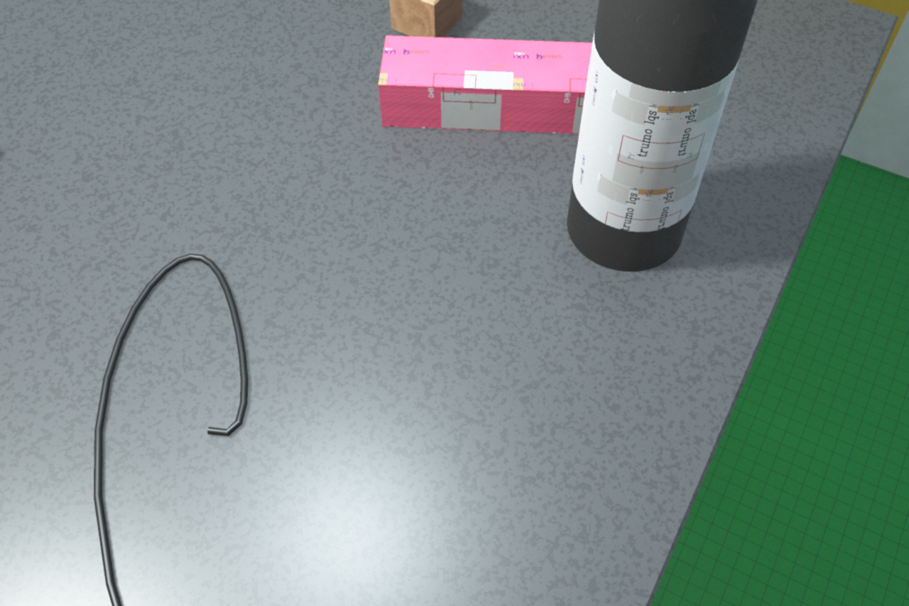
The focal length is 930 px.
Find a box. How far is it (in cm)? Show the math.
Position in the image: (483, 84)
Edge pixels: (482, 130), (486, 39)
Apparent size = √((486 − 482)² + (130 − 39)²) = 91 px
True size ≈ 6.3 cm
Depth = focal length × true size / apparent size = 930 × 6.3 / 91 = 64.4 cm
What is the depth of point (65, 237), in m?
0.604
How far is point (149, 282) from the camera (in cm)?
57.8
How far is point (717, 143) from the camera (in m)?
0.650
